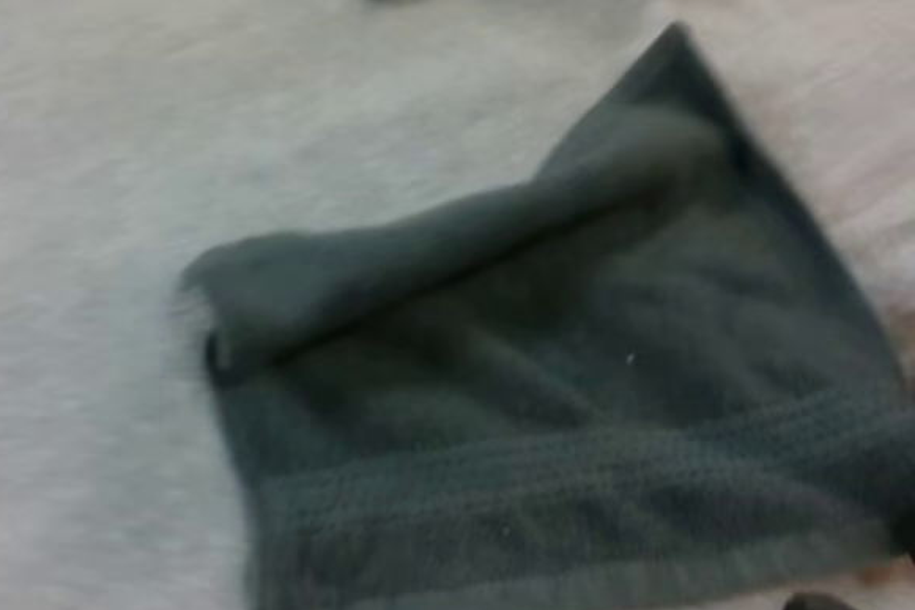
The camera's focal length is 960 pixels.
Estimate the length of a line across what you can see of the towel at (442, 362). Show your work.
Physical span ≈ 27.2 cm
Opposite edges: (218, 407), (854, 280)
Apparent span = √((854 - 218)² + (407 - 280)²) = 649 px
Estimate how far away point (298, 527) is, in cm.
32.9
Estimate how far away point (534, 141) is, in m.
0.421
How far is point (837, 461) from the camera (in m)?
0.371
